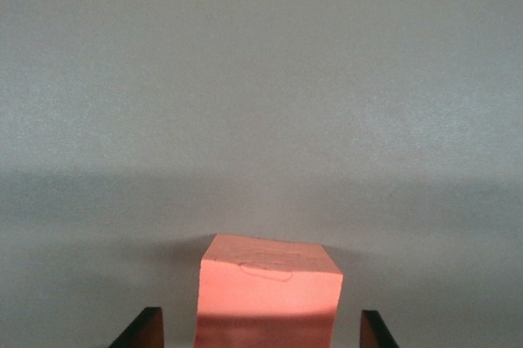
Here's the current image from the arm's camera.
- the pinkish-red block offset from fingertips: 0.2 inches right / 1.0 inches up / 0.7 inches back.
